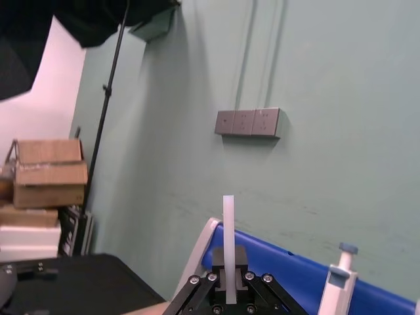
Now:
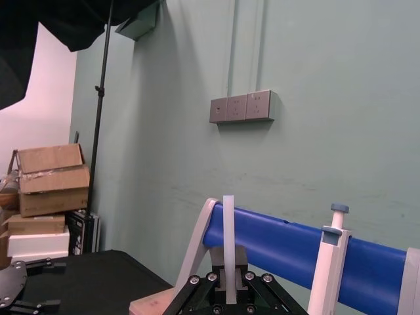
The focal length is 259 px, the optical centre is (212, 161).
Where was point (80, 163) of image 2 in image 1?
[79, 159]
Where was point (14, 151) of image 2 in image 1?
[14, 140]
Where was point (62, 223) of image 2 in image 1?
[54, 218]
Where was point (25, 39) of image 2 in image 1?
[38, 32]
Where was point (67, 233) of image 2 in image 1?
[58, 229]
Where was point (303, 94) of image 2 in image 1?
[312, 115]
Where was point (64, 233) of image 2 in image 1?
[56, 229]
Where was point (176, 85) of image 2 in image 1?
[183, 92]
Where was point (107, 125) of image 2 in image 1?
[110, 124]
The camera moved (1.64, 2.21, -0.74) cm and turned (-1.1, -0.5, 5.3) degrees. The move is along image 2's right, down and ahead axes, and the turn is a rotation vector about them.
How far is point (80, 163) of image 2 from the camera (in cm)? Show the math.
Match in image 1: (79, 159)
Lens distortion: small
Without the rotation = (79, 159) rotated by (1.1, 0.5, -5.3) degrees = (82, 166)
Shift in y = 166 − 163 = 3 px, too small to triangulate
Depth ≈ 179.7 cm
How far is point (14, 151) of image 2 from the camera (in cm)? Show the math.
Match in image 1: (14, 140)
Lens distortion: small
Without the rotation = (14, 140) rotated by (1.1, 0.5, -5.3) degrees = (16, 153)
Shift in x = 16 − 14 = 2 px, too small to triangulate
Depth ≈ 165.9 cm
